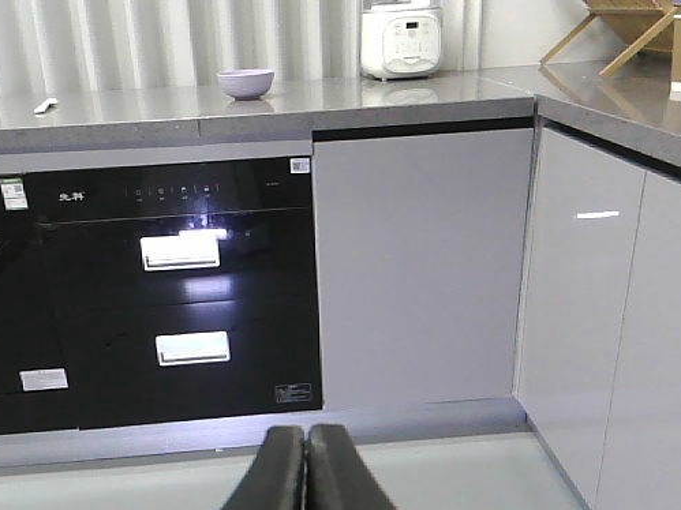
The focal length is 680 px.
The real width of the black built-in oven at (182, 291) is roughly 571mm.
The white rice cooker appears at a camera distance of 1702mm.
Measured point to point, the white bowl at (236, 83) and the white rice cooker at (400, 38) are 464mm apart.
